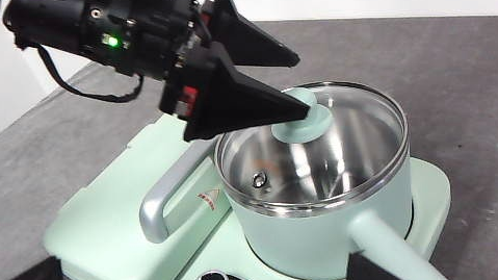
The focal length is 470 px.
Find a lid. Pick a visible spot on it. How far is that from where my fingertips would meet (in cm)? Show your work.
Where the fingertips would meet: at (207, 270), depth ≈ 12.3 cm
Lid: at (284, 185), depth ≈ 36.9 cm
Forward = object depth - fingertip depth = 36.9 - 12.3 = 24.6 cm
Right of the fingertips ≈ 6.2 cm
Down from the fingertips ≈ -0.8 cm
Total distance = sqrt(forward^2 + right^2 + down^2) = sqrt(24.6^2 + 6.2^2 + (-0.8)^2) = 25.4 cm
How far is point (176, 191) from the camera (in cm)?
44.3
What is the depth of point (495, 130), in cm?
52.1
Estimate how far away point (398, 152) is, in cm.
34.5
